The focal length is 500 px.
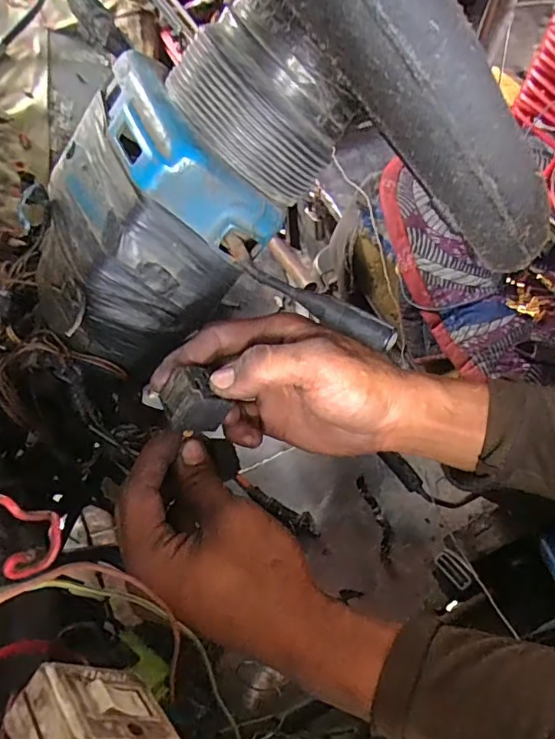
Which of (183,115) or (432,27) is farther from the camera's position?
(183,115)

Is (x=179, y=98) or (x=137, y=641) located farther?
(x=179, y=98)

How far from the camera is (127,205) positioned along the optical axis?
0.958ft

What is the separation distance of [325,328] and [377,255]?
0.381 meters

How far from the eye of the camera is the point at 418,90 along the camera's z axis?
0.161 meters

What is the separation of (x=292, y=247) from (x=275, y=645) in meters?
0.918

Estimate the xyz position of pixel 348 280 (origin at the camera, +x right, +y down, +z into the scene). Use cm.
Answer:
(9.5, -11.3, 66.4)

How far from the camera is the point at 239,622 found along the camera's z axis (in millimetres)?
236

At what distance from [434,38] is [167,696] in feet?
0.929

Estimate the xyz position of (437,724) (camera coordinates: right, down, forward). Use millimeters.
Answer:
(73, 161, 212)

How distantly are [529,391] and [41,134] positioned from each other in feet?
3.520

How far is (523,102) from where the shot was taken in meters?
0.631

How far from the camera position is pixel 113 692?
17.9 cm

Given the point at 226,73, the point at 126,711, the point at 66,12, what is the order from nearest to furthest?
the point at 126,711 < the point at 226,73 < the point at 66,12

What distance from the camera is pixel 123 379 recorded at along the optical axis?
1.178 feet

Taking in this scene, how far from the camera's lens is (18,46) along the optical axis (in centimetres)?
112.5

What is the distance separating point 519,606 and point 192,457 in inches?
24.20

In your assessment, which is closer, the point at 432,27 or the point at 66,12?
the point at 432,27

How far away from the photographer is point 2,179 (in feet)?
3.225

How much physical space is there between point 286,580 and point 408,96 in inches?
8.25

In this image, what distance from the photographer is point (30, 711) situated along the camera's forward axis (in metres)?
0.168

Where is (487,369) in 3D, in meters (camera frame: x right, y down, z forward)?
(0.228, 0.003, 0.528)

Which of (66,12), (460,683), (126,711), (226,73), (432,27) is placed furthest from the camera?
(66,12)
